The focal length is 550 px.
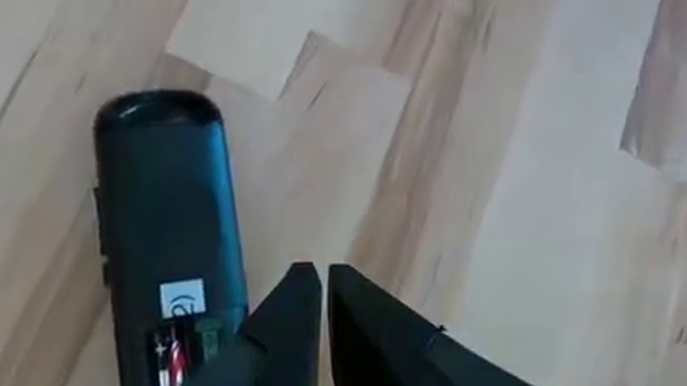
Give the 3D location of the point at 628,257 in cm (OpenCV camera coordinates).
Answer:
(11.4, 2.6, 23.6)

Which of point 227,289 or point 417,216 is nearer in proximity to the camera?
point 227,289

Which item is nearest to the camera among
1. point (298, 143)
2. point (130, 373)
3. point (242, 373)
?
point (242, 373)

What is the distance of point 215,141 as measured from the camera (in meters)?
0.17

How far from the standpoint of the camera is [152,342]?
153 mm

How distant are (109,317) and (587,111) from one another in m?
0.20

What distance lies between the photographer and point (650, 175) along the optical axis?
247 mm

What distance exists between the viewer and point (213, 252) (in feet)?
0.53

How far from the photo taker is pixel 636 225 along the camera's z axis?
24.0 centimetres

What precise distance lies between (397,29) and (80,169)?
0.422ft

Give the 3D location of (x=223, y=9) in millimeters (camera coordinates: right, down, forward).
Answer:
(-44, -67, 196)

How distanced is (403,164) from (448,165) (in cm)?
1.8

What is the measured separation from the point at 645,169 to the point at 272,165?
0.16m

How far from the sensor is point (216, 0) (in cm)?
19.6

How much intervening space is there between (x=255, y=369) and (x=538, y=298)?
0.18 m

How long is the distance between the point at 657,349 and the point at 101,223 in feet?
0.71

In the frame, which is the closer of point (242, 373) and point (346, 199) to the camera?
point (242, 373)

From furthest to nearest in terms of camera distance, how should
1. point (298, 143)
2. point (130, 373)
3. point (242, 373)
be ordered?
point (298, 143)
point (130, 373)
point (242, 373)

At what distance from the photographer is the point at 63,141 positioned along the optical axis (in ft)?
0.56

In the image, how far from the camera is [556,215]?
228 mm

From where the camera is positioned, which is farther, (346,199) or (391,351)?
(346,199)

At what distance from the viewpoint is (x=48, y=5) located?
175mm

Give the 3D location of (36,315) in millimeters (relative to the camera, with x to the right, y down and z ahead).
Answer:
(-94, 38, 158)
